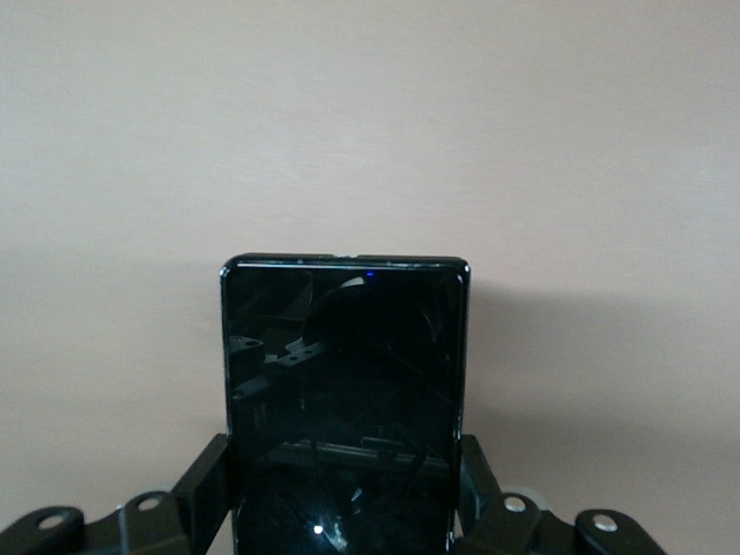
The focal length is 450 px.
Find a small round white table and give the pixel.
I can't find the small round white table in this picture.
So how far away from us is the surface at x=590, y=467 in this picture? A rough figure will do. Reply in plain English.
Relative to the camera, the surface at x=590, y=467 sits at a depth of 21 centimeters.
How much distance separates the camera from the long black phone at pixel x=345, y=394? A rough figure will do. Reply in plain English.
The long black phone at pixel x=345, y=394 lies at roughly 13 centimeters from the camera.
